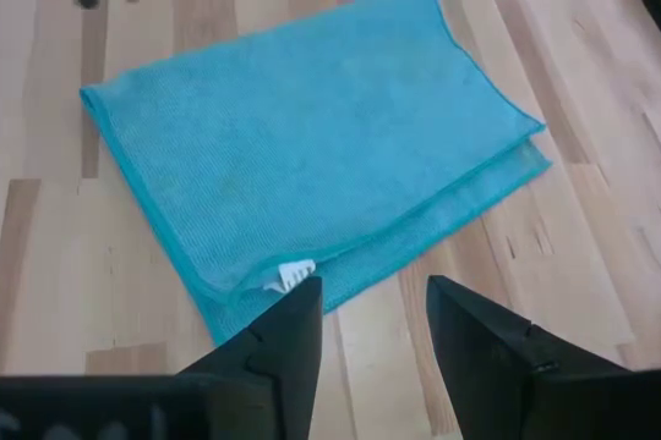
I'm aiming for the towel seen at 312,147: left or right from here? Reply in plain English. Left.
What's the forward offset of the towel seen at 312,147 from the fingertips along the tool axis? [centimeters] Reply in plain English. 18.4 centimeters more.
